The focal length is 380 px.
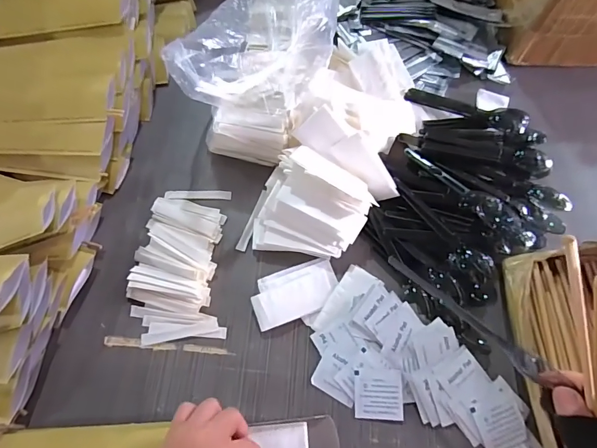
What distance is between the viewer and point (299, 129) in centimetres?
47.8

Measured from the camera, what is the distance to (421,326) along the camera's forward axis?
1.444ft

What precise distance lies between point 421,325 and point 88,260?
0.406 meters

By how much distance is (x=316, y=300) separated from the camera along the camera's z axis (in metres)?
0.464

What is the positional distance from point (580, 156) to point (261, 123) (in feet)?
1.518

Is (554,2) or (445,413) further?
(554,2)

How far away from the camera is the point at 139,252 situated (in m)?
0.480

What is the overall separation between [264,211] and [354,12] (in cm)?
39.7

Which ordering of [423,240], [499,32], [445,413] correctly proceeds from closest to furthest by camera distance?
[445,413] → [423,240] → [499,32]

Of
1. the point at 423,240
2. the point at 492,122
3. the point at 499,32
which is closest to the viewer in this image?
the point at 423,240

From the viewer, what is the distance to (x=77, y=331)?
45.4cm

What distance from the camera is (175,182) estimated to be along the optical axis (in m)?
0.528

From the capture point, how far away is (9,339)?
1.286 ft

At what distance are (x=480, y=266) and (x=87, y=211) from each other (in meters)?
0.495

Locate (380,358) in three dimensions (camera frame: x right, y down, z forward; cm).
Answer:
(8.9, 14.6, 43.4)

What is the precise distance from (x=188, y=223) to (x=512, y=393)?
41.8 cm

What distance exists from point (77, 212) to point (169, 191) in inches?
4.54

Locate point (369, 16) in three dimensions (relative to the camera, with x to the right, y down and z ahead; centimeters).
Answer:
(11.5, -34.3, 61.2)

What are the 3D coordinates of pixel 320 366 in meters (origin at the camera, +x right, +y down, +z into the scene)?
(0.023, 0.158, 0.439)

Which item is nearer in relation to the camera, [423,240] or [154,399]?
[154,399]

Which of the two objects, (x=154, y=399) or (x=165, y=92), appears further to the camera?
(x=165, y=92)

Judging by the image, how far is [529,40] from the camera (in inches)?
22.56

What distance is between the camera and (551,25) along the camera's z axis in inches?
21.27
